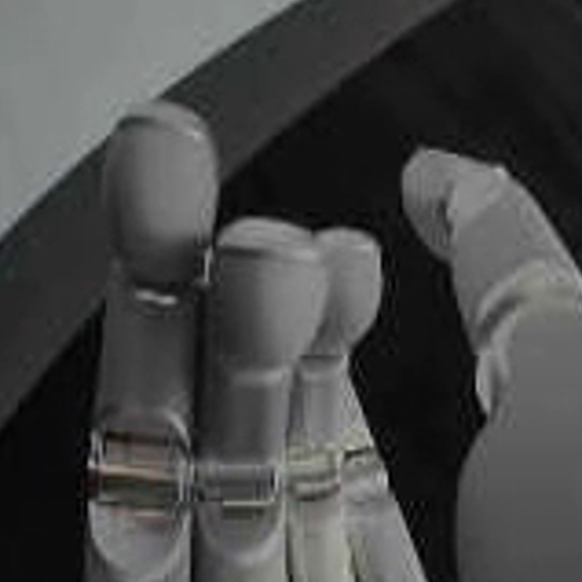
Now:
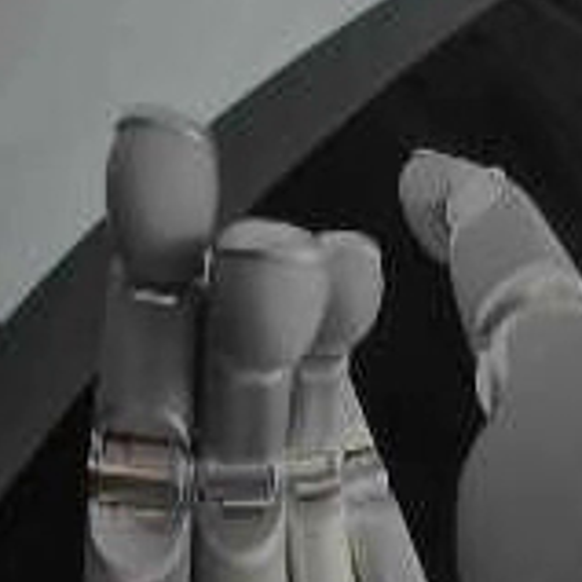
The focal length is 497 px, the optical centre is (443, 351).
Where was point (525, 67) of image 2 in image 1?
[524, 48]
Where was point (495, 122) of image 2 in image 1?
[494, 101]
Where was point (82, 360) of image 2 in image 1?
[71, 303]
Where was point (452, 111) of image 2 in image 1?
[450, 88]
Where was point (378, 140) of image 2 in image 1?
[376, 115]
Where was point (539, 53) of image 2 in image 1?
[539, 35]
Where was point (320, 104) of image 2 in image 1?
[321, 57]
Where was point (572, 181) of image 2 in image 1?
[570, 162]
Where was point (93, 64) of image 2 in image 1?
out of view
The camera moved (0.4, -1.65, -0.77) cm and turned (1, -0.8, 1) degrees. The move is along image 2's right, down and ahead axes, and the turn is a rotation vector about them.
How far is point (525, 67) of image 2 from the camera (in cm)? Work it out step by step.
Same point in image 1: (524, 48)
Lens distortion: too large to triangulate
Depth ≈ 101.4 cm
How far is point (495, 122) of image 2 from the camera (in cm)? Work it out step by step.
Same point in image 1: (494, 101)
Lens distortion: too large to triangulate
Depth ≈ 92.0 cm
